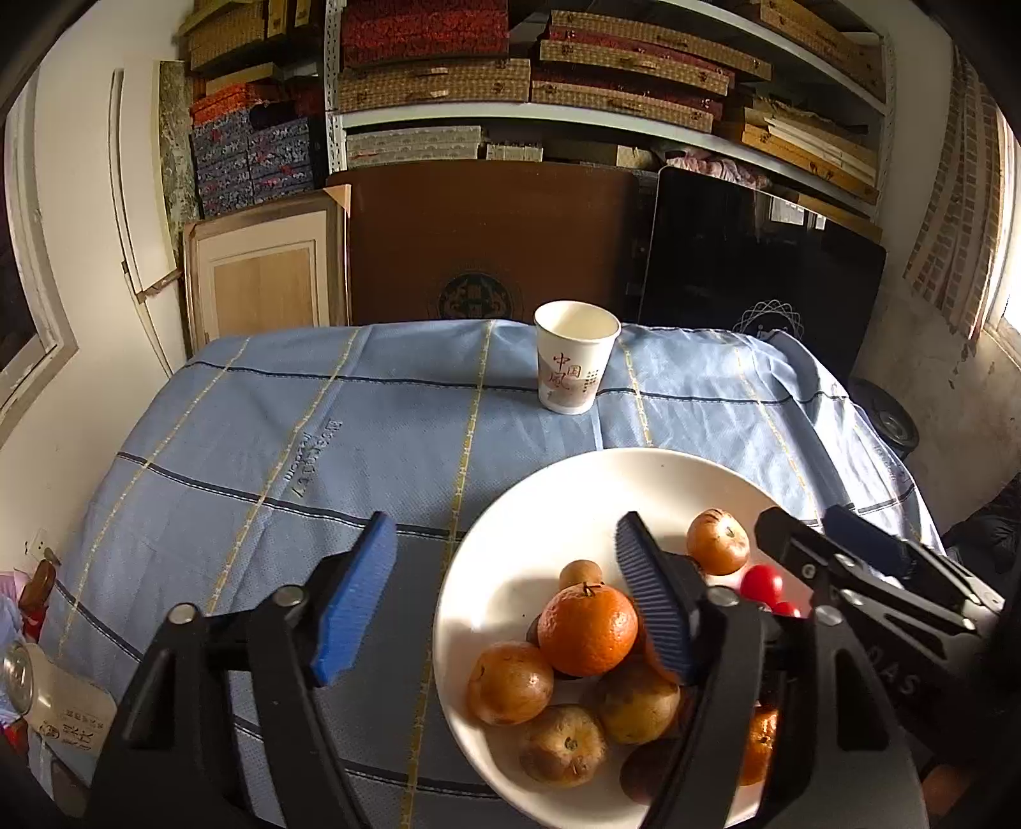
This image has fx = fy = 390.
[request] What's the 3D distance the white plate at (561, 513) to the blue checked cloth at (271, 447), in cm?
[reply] Around 25.4 centimetres, point to point.
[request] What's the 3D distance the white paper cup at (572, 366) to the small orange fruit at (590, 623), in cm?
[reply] Around 21.4 centimetres, point to point.
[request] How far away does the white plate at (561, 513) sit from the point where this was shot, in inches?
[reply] The camera is 9.9 inches from the white plate at (561, 513).
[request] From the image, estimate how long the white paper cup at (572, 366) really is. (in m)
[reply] Estimated 0.103 metres.
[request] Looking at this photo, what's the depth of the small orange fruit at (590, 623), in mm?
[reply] Approximately 147 millimetres.
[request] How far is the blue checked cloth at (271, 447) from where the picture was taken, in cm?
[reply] Roughly 30.5 centimetres from the viewpoint.
